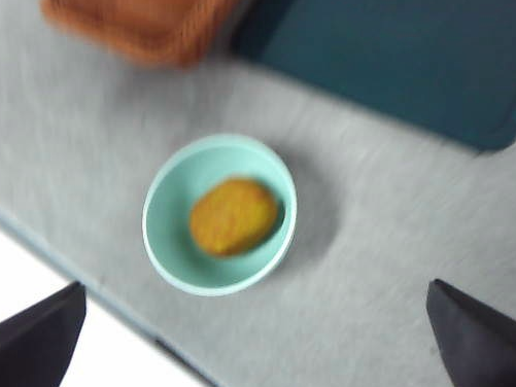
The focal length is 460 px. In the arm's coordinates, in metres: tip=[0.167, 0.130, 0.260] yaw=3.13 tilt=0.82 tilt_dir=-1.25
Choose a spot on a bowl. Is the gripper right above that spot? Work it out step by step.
Bowl: pixel (175, 247)
Where the gripper would land: (366, 349)
Gap right in the image ≈ -0.140 m
Gap up in the image ≈ 0.075 m
Image right, in the arm's axes = (cos(yaw), sin(yaw)) = (cos(3.13), sin(3.13)) = (-1.000, 0.012)
Image up, in the arm's axes = (-sin(yaw), cos(yaw)) = (-0.012, -1.000)
Move = gap right * image right + gap up * image up = -0.140 * (-1.000, 0.012) + 0.075 * (-0.012, -1.000) = (0.139, -0.077) m
Target = tip + move = (0.167, 0.130) + (0.139, -0.077) = (0.306, 0.053) m
Distance to move = sqrt(0.139^2 + (-0.077)^2) = 0.159 m
Lined up (within 0.02 m)? 0.159 >= 0.02, so no
